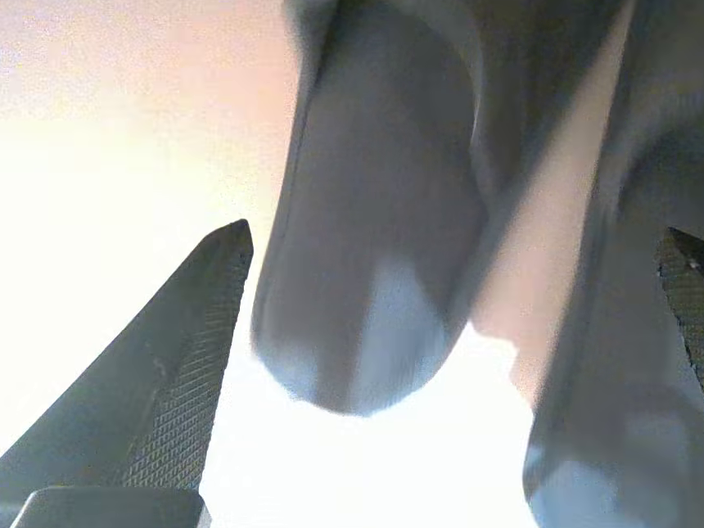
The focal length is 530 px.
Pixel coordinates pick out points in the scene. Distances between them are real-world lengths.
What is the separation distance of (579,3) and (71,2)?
0.709ft

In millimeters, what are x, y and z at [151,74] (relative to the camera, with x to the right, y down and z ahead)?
(-85, -80, 234)

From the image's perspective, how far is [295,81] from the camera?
8.09 inches

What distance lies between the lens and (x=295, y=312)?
0.614ft

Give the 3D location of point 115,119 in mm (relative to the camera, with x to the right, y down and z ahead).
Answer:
(-102, -63, 243)

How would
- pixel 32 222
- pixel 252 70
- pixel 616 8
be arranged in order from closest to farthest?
1. pixel 616 8
2. pixel 252 70
3. pixel 32 222

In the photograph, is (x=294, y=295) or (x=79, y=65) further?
(x=79, y=65)

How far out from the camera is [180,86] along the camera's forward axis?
0.23 m

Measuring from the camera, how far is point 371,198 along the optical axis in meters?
0.18

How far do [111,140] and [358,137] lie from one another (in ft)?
0.41

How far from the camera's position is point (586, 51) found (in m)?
0.17

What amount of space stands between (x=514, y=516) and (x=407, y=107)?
19.9cm

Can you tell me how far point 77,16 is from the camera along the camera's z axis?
0.810ft

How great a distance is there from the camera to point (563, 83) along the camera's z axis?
0.17 m

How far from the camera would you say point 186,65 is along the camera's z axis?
226 millimetres

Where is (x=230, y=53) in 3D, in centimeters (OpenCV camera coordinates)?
(-4.8, -8.4, 21.7)

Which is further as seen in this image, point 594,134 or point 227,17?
point 227,17

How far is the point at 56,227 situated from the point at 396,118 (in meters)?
0.17

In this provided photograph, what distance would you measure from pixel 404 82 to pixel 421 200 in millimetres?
41

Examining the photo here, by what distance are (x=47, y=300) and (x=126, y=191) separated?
6.6 cm

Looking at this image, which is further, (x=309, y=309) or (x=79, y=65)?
(x=79, y=65)

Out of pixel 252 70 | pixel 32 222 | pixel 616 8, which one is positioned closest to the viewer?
pixel 616 8

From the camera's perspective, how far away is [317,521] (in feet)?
0.98
